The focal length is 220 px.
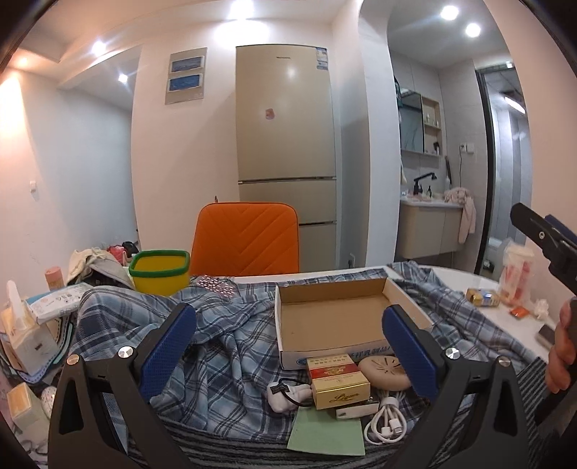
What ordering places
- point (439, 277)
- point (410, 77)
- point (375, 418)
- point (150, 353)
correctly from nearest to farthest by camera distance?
point (150, 353), point (375, 418), point (439, 277), point (410, 77)

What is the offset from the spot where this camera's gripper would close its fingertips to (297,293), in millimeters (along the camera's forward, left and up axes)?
(302, -20, -69)

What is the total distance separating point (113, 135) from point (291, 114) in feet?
9.594

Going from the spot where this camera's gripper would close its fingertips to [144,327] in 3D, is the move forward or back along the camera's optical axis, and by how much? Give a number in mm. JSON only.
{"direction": "forward", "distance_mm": 50}

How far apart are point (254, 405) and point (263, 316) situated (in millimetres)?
199

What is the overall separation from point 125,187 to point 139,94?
6.264ft

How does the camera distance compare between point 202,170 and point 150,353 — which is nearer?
point 150,353

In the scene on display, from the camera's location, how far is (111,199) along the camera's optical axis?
2.352 meters

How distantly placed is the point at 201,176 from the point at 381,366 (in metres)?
1.602

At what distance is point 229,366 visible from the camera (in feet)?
0.907

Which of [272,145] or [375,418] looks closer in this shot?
[375,418]

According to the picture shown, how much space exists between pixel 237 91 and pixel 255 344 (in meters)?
1.136

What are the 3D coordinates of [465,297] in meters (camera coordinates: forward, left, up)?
(0.357, -0.387, -0.124)

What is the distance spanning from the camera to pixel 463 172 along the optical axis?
1538mm

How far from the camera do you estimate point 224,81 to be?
1.305 m

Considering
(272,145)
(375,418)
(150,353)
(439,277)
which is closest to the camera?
(150,353)

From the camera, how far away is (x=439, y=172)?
1.739m

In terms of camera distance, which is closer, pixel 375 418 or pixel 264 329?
pixel 375 418

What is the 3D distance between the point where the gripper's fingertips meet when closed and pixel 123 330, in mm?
171

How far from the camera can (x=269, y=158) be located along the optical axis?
1.063m

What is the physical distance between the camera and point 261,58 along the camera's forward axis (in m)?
0.889

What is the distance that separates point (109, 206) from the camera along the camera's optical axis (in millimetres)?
2338

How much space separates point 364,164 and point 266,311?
1.203m

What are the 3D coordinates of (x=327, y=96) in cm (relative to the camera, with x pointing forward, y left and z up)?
(100.8, -21.9, 78.6)

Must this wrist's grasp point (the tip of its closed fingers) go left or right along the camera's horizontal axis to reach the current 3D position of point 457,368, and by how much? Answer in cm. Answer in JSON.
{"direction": "right", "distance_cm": 5.9}

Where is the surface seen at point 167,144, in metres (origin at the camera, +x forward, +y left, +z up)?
(1.381, 0.911, 0.731)

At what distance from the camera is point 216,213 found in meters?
0.667
